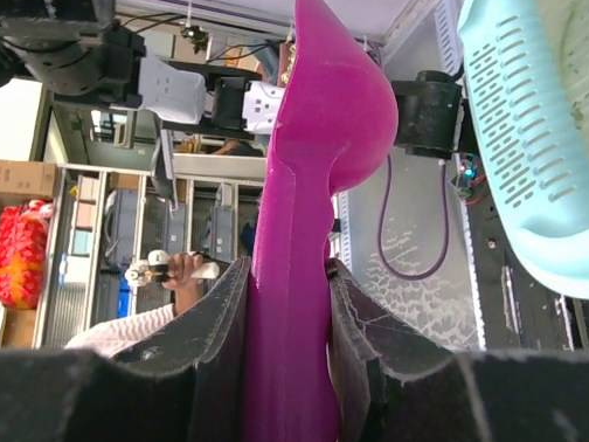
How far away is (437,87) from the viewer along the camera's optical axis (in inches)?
17.78

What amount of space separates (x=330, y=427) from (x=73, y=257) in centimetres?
368.7

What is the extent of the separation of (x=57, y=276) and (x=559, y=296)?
3.55 m

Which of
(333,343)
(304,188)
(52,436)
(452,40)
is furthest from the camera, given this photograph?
(452,40)

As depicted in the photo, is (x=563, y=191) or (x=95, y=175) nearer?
(x=563, y=191)

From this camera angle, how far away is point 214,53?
813 millimetres

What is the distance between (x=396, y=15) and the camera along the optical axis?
0.78 meters

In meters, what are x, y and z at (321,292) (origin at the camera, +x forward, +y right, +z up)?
(0.118, 0.007, -0.018)

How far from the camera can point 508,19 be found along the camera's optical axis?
0.39m

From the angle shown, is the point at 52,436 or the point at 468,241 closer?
the point at 52,436

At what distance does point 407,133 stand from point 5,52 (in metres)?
0.35

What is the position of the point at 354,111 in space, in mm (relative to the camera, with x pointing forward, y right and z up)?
(156, 21, 37)

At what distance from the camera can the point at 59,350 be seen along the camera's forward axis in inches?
1.41

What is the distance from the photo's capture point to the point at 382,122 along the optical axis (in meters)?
0.16

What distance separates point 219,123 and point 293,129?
18.03 inches

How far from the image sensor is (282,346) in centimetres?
10.7

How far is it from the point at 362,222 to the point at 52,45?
2.181 ft

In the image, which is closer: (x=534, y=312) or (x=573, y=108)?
(x=573, y=108)

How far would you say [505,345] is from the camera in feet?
1.64

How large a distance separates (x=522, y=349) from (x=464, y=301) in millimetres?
102

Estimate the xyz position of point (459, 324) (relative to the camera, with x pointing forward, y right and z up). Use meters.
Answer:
(0.575, 0.209, -0.131)

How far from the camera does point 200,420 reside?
6.1 cm

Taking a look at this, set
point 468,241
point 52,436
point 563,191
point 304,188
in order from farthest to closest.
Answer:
1. point 468,241
2. point 563,191
3. point 304,188
4. point 52,436
